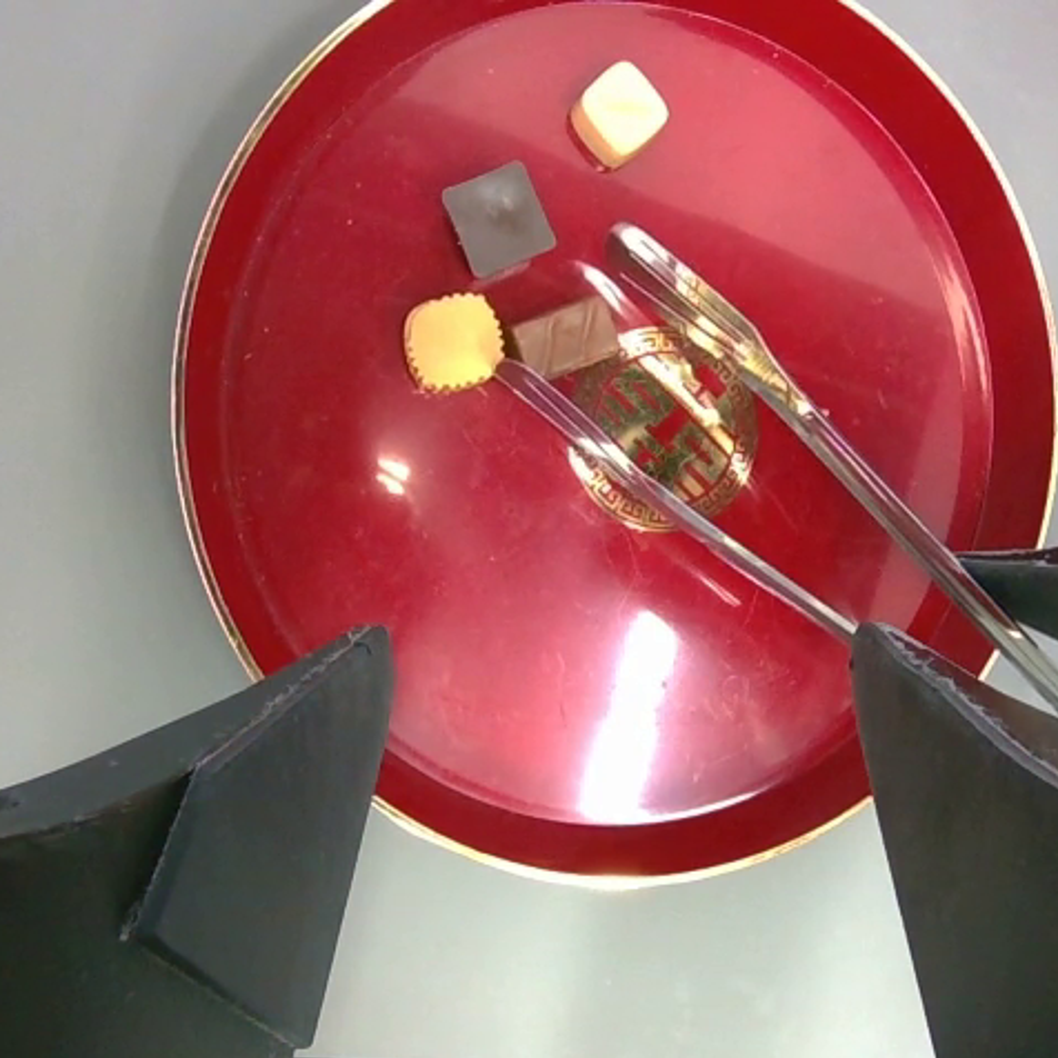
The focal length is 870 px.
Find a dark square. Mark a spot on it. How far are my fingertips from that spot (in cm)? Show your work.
Where the fingertips would meet: at (619, 647), depth ≈ 14.9 cm
Dark square: at (496, 212), depth ≈ 25.5 cm
Ahead = object depth - fingertip depth = 25.5 - 14.9 = 10.6 cm
Right of the fingertips ≈ -3.5 cm
Down from the fingertips ≈ -11.4 cm
Distance = √(ahead² + right² + down²) = √(10.6² + (-3.5)² + (-11.4)²) = 16.0 cm
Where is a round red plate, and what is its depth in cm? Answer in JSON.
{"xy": [614, 710], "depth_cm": 30.2}
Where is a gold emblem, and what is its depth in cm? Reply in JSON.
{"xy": [674, 405], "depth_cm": 29.8}
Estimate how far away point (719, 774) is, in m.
0.317
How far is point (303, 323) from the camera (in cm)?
25.8
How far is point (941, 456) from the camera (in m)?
0.336
